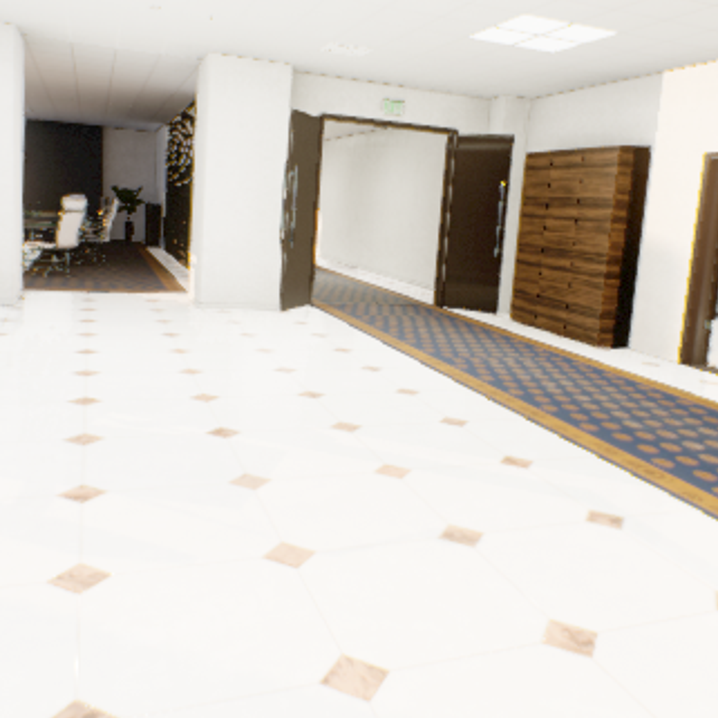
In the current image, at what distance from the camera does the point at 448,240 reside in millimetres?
10076

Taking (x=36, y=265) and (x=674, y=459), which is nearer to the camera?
(x=674, y=459)

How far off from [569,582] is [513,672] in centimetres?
64

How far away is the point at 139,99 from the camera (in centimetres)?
1270

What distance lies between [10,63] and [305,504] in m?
6.61

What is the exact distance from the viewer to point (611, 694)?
2.16 metres

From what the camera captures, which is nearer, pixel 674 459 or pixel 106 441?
pixel 106 441

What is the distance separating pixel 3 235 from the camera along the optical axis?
7816 mm

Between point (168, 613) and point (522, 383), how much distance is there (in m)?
4.05

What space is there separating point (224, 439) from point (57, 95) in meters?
11.4

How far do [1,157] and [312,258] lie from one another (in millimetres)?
3805

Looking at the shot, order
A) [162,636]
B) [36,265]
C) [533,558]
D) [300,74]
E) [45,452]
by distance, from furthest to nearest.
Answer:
[36,265], [300,74], [45,452], [533,558], [162,636]

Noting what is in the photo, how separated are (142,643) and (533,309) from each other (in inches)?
294

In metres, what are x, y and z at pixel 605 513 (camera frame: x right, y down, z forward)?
(1.17, 0.71, 3.43)

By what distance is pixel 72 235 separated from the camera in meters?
10.7

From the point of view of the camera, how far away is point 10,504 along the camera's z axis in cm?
312

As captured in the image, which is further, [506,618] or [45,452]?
[45,452]

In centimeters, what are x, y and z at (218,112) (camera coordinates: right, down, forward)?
(-166, -294, 827)

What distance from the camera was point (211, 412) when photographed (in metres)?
4.57

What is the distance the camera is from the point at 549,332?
8.73 m

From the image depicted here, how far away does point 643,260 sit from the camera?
774 cm

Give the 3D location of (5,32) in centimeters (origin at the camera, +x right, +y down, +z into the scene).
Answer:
(-373, -348, 736)

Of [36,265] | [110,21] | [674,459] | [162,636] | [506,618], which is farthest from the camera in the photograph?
[36,265]
